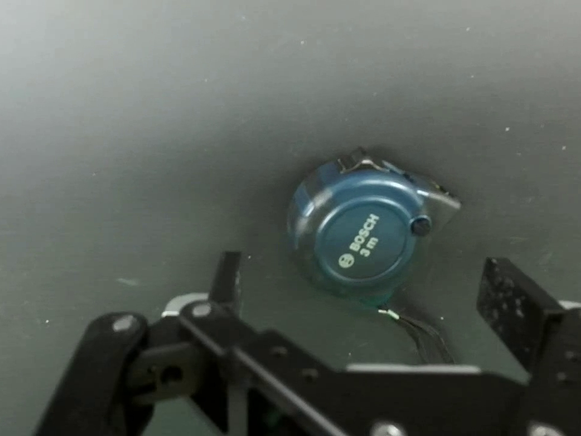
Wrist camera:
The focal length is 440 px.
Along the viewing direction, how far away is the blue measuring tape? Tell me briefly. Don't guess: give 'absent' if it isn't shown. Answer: 18.7 cm.
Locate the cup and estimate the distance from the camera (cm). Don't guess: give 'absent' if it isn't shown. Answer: absent
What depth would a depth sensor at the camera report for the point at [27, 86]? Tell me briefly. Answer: Around 18.5 cm.
